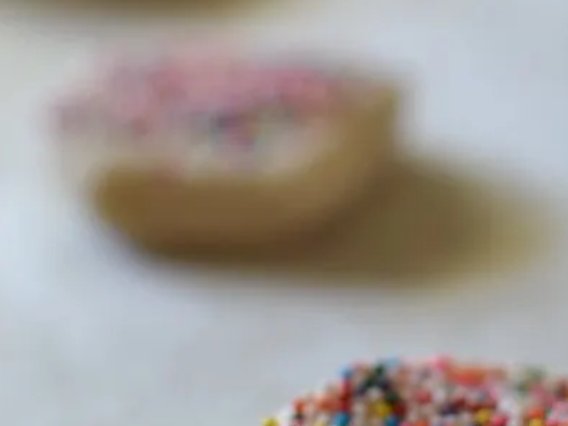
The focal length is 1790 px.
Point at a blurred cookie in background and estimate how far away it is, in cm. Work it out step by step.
Location: (224, 147)
Edges: (60, 152), (393, 138)
Size in pixels = √((393 − 60)² + (152 − 138)²) = 333 px
Physical size ≈ 4.4 cm
Distance = focal length × physical size ÷ size in pixels = 1790 × 4.4 ÷ 333 = 23.7 cm
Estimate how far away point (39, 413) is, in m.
0.207
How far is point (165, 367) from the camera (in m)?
0.214
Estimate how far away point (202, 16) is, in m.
0.311
